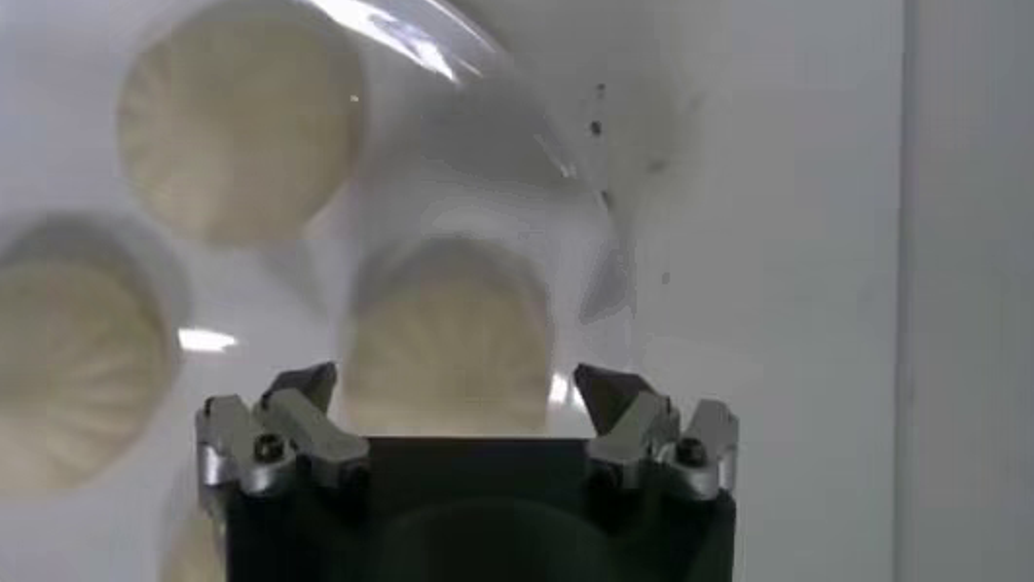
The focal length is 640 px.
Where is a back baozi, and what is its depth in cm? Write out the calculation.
Position in the image: (446, 343)
Endpoints: (347, 356), (550, 356)
Apparent size = 550 - 347 = 203 px
Actual size ~ 8.3 cm
Depth = focal length * actual size / apparent size = 640 * 8.3 / 203 = 26.2 cm
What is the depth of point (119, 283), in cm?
23.5
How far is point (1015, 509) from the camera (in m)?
0.285
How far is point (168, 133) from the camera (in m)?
0.235
